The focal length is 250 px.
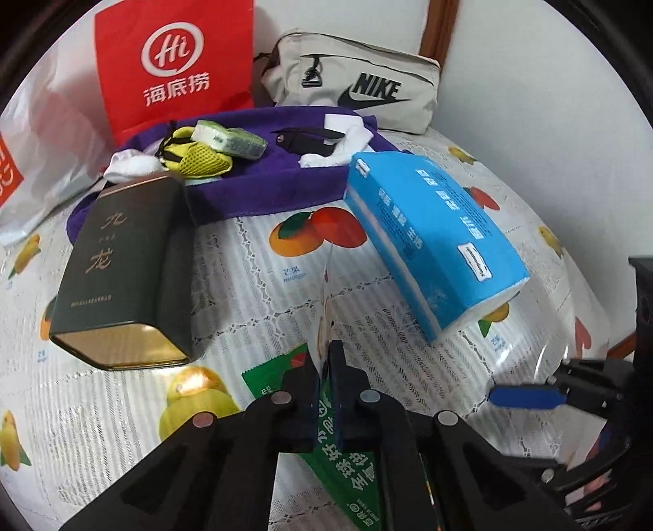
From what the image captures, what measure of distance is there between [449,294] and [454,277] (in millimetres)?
10

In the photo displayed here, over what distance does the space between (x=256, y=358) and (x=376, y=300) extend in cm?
9.3

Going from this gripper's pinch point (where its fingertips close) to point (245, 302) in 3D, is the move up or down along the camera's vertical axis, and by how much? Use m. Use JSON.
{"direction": "up", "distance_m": 0.022}

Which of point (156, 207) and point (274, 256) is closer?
point (156, 207)

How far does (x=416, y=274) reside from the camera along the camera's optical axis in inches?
6.21

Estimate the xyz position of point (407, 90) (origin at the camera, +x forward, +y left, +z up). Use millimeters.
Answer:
(333, -153, 348)

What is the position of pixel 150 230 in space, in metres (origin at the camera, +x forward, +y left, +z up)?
(0.111, 0.094, 0.029)

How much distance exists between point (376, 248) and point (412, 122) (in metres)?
0.349

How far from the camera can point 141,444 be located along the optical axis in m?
0.098

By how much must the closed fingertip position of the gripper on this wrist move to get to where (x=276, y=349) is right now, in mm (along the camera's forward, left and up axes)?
(19, 28, -6)

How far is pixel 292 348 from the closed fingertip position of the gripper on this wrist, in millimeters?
29

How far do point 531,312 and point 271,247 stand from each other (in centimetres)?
25.9

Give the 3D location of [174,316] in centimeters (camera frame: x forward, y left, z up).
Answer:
(11.6, 7.9, -1.7)

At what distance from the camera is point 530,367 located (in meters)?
0.154

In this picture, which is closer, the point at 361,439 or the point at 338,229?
the point at 361,439

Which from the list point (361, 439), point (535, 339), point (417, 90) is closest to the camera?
point (361, 439)

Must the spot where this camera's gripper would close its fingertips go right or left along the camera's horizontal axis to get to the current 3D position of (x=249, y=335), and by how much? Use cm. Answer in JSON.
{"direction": "left", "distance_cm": 4.6}

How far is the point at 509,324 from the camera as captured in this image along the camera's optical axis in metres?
0.177

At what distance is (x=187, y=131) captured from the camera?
0.218 meters

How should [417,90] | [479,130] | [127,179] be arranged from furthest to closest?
[479,130] → [417,90] → [127,179]

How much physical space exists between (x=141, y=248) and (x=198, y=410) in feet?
0.314

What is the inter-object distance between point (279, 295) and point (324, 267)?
0.137 ft

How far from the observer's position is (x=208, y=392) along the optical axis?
0.128 meters

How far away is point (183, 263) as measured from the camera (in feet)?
0.482

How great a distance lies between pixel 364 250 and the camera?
206mm

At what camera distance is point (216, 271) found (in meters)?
0.175

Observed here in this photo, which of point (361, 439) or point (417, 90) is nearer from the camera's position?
point (361, 439)
